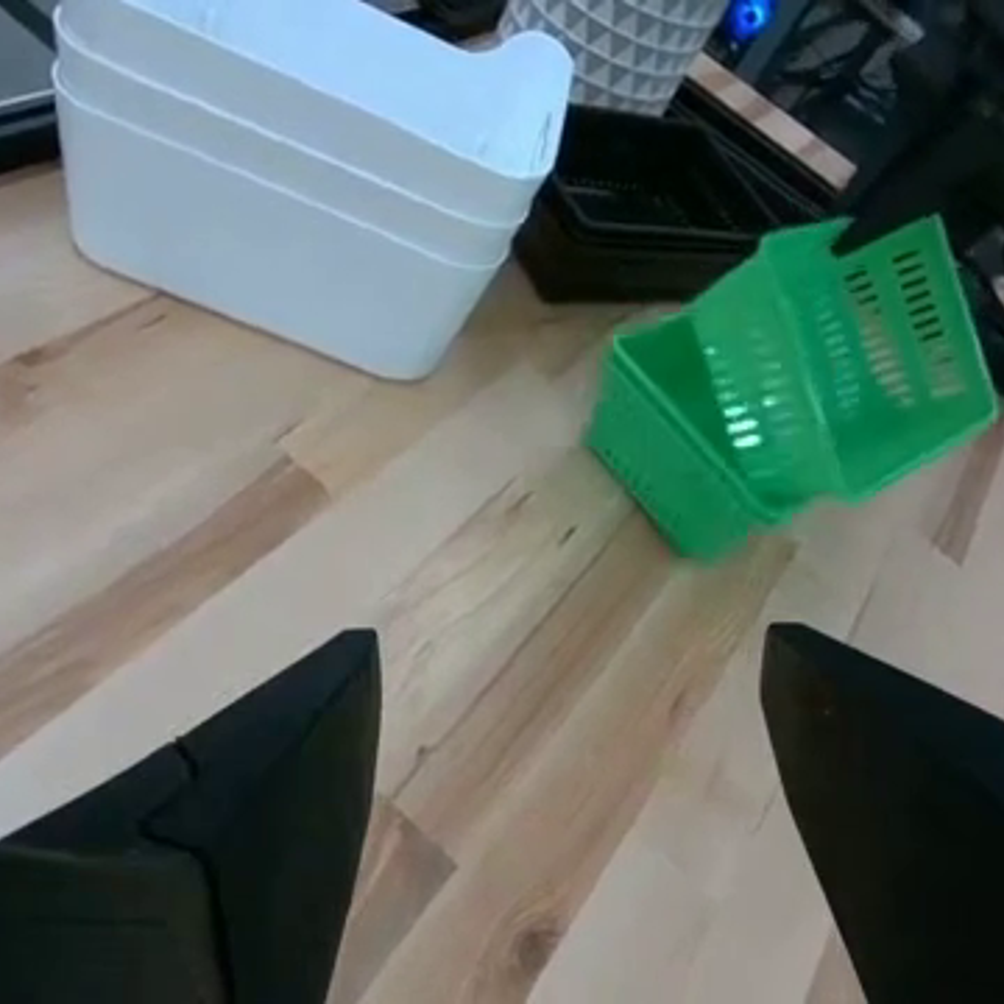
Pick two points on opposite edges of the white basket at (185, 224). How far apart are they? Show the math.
Real size ≈ 17.6 cm
Edge pixels: (65, 161), (459, 331)
Size in the image = √((459 − 65)² + (331 − 161)²) = 429 px
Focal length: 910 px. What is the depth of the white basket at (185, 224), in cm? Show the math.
Depth = focal length × real size ÷ size in the image = 910 × 17.6 ÷ 429 = 37.3 cm
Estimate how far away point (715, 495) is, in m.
0.402
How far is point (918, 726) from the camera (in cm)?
7.7
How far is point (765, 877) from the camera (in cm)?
35.4
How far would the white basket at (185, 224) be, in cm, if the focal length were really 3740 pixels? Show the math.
Depth = focal length × real size ÷ size in the image = 3740 × 17.6 ÷ 429 = 153.4 cm
